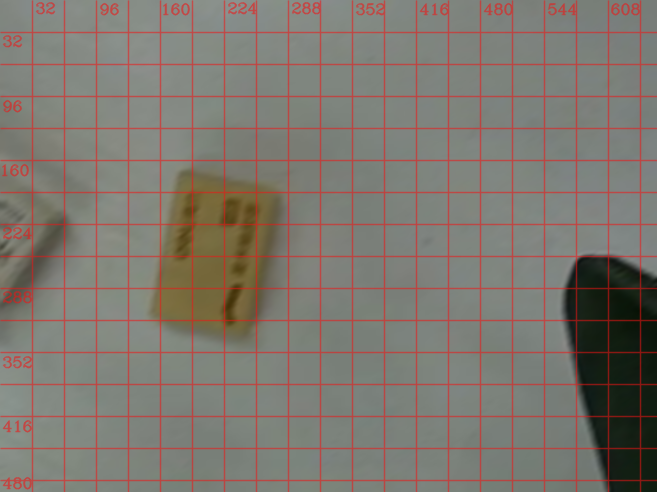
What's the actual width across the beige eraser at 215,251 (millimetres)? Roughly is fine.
21 mm.
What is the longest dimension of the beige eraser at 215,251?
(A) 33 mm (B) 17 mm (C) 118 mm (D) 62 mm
(A)
